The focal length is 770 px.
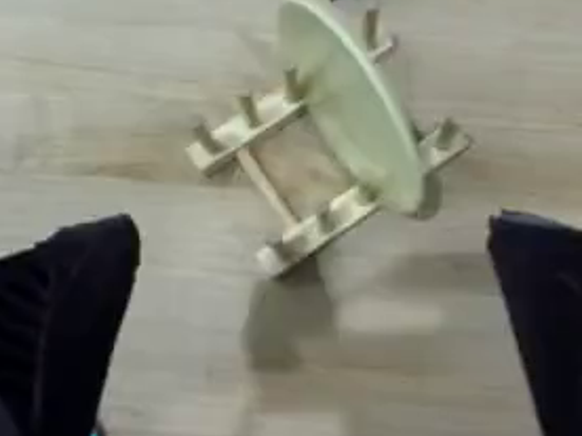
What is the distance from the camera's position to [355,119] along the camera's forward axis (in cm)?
35.9

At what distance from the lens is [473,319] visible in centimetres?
40.3

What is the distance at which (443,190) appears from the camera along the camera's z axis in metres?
0.414

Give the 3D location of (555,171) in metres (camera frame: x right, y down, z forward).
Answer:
(0.142, -0.025, 0.411)

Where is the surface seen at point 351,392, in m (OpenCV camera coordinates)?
(0.031, 0.090, 0.402)

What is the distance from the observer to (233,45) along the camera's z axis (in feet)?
1.422

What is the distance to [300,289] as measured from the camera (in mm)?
412

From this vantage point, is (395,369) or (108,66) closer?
(395,369)

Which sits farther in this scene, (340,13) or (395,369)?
(340,13)

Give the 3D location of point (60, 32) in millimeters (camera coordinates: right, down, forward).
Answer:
(-133, -107, 442)

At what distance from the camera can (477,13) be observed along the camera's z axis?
1.401 feet

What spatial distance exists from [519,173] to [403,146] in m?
0.127

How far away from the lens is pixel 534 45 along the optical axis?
1.385 feet

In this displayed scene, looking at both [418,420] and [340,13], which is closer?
[418,420]

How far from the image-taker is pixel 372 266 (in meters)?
0.411

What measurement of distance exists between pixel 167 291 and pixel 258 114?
106 millimetres

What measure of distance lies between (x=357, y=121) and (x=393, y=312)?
4.30 inches

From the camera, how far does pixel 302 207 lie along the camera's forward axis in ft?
1.369

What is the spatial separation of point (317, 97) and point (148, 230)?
117 millimetres

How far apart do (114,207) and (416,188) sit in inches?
6.98

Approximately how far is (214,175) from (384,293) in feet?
0.368
